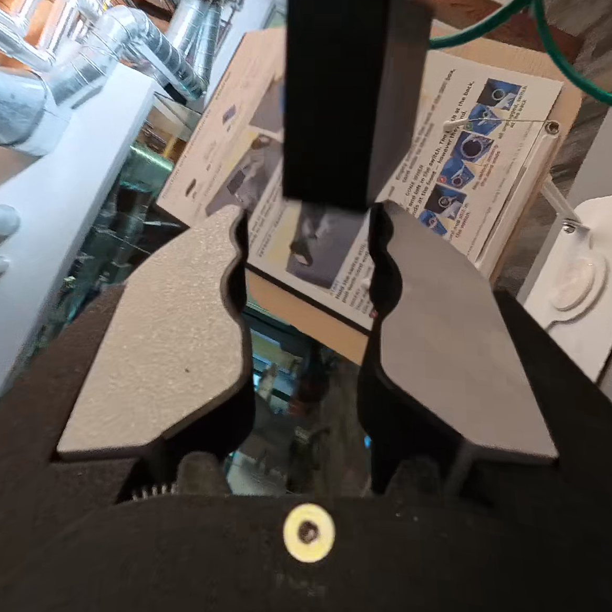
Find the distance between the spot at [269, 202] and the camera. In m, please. approximately 0.452 m
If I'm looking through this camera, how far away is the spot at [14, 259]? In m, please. approximately 2.759 m
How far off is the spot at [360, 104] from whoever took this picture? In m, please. approximately 0.092 m
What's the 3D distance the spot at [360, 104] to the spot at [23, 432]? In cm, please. approximately 8.8 cm
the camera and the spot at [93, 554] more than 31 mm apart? yes
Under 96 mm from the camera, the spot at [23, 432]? yes
